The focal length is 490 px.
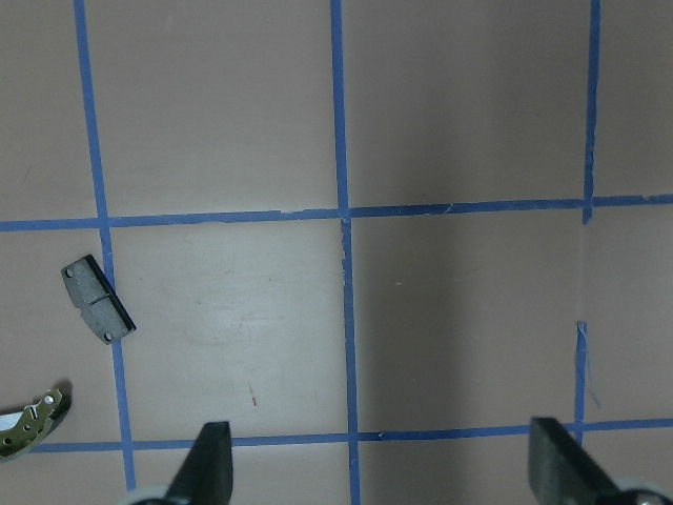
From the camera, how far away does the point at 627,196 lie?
483mm

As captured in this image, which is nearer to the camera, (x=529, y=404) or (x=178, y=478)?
(x=178, y=478)

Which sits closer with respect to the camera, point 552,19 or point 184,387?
point 552,19

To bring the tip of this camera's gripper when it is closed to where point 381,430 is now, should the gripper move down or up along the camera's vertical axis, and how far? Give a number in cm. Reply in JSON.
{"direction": "down", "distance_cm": 13.0}

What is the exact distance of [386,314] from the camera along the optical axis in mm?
499

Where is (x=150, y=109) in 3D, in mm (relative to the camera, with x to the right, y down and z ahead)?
(-181, -139, 468)

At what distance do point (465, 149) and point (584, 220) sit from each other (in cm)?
14.0

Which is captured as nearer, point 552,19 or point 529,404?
point 552,19

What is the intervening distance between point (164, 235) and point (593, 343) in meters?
0.452

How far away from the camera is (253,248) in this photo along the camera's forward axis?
48.8 centimetres

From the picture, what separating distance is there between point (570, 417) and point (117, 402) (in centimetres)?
47.9

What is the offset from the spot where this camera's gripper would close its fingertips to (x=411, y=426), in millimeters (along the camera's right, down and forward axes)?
(64, 125, 357)

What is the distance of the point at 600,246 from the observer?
0.490 meters

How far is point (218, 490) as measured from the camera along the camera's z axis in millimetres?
131

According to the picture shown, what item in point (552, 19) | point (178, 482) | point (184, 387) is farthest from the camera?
point (184, 387)

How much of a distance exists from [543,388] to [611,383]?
0.072 metres

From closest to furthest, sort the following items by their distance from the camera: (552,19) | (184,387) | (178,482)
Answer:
(178,482)
(552,19)
(184,387)

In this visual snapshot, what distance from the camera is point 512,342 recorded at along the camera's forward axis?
0.505 m

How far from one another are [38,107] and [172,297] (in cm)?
22.2

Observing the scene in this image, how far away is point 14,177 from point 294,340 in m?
0.320

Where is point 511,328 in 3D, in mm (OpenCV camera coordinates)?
(177, 76, 502)

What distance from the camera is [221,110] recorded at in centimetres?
46.9

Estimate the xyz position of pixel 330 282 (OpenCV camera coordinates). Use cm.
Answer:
(-0.9, 2.8, 49.4)

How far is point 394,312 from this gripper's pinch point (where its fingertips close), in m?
0.342

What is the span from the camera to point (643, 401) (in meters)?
0.516

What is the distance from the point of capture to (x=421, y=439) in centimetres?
52.0

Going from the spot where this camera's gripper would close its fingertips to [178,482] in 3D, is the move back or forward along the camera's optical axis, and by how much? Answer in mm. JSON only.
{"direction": "back", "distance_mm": 48}
